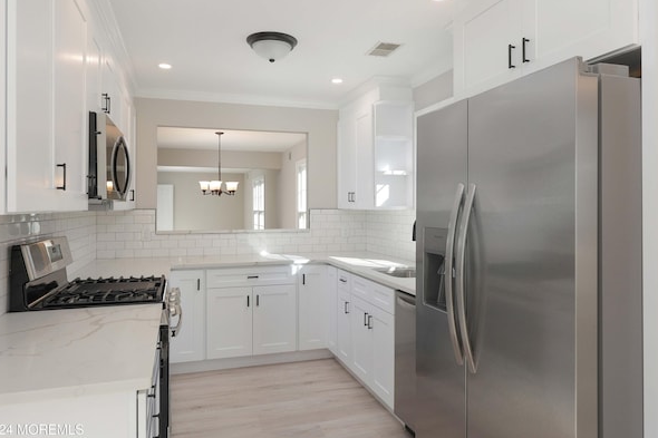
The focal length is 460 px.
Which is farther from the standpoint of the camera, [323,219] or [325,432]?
[323,219]

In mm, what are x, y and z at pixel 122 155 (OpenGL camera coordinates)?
(-1110, 341, -2459)

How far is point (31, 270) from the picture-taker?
202cm

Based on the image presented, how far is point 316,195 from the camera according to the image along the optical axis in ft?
15.7

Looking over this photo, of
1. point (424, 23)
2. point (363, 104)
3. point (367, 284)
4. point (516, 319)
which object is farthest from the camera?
point (363, 104)

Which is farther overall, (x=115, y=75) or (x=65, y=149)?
(x=115, y=75)

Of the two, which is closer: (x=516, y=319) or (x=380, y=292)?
(x=516, y=319)

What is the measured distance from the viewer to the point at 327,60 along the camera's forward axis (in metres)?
3.45

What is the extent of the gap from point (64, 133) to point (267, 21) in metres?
1.54

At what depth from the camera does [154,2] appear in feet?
8.21

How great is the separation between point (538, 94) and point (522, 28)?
1.96 feet

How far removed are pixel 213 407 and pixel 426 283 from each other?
1.94 meters

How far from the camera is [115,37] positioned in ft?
9.11

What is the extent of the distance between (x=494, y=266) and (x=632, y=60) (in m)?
0.85

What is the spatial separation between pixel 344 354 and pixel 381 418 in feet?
2.75

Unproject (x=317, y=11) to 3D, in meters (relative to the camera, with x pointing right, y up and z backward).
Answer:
(-0.07, 1.19, -2.61)

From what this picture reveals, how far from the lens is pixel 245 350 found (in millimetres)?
3997

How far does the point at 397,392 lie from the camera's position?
281cm

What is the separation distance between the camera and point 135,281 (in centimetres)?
272

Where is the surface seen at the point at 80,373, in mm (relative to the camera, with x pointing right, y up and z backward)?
(-678, -423, -1259)

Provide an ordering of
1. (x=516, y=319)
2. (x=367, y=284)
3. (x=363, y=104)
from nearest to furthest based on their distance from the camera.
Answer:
(x=516, y=319) < (x=367, y=284) < (x=363, y=104)

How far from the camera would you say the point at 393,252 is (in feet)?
14.1

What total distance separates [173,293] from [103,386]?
4.72ft
